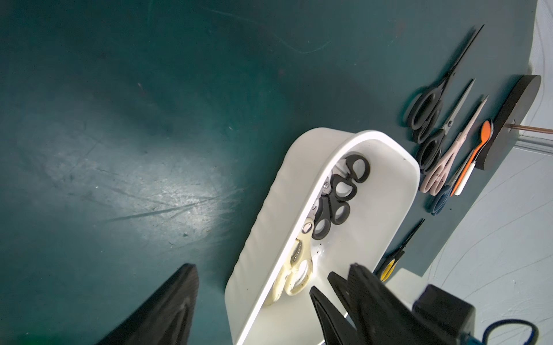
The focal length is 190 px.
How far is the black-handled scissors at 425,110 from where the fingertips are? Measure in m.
0.308 m
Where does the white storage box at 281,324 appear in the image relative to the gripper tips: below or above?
below
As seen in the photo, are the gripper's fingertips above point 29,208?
no
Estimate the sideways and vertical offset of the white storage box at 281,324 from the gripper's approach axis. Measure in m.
0.009 m right; 0.193 m down
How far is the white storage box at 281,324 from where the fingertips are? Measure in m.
0.207 m
